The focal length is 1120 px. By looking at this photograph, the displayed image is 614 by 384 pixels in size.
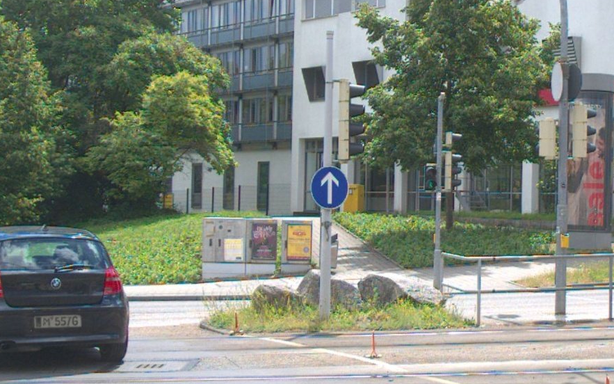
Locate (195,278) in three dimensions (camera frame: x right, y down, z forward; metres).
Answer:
(-2.81, 2.10, 29.06)

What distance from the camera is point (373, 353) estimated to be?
13.0 m

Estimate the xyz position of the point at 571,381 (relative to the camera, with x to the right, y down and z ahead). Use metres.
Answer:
(2.50, 1.72, 10.48)

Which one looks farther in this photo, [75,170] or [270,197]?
[270,197]

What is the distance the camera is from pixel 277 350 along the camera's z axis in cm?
1387

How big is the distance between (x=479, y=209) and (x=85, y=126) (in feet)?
62.5

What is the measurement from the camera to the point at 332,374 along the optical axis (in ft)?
37.6

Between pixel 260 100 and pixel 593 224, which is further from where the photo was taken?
pixel 260 100

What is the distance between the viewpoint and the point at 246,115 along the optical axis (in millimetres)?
71864

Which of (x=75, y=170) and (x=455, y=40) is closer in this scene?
(x=455, y=40)

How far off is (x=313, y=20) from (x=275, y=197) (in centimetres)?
1666

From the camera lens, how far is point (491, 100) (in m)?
32.0

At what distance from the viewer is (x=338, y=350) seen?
44.7 ft

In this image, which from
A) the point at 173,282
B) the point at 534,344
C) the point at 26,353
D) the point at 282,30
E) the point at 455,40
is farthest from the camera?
the point at 282,30

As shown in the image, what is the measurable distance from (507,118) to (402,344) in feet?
61.7

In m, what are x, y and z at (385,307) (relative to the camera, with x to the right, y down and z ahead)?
(1.20, 1.67, 17.05)

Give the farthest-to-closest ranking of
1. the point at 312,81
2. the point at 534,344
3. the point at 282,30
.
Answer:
the point at 282,30 > the point at 312,81 > the point at 534,344

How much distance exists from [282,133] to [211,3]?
36.4 feet

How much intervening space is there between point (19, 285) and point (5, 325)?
1.36 ft

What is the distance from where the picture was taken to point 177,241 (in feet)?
131

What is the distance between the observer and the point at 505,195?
4699 cm

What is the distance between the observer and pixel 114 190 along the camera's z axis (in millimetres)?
54331

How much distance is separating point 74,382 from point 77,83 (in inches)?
1637
